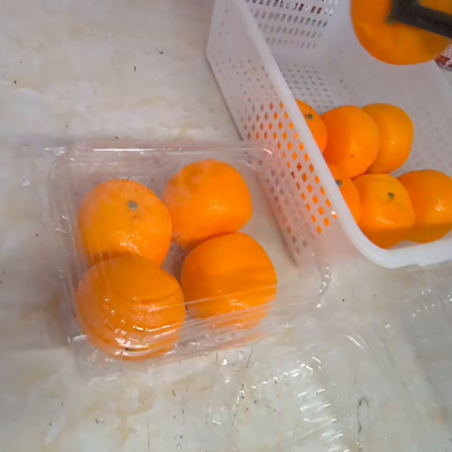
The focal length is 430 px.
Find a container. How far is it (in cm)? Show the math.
Location: (89, 164)
Edges: (165, 143), (208, 351)
Span in the image = √((208 - 165)² + (351 - 143)²) = 212 px
Physical span ≈ 19.2 cm
Depth = focal length × physical span / span in the image = 430 × 19.2 / 212 = 38.9 cm
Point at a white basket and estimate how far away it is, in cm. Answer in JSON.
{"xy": [302, 31], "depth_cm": 55.7}
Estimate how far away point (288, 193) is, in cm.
38.8
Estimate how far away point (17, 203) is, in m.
0.337
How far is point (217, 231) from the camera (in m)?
0.340
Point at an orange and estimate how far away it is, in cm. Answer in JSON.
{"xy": [434, 193], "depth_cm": 44.1}
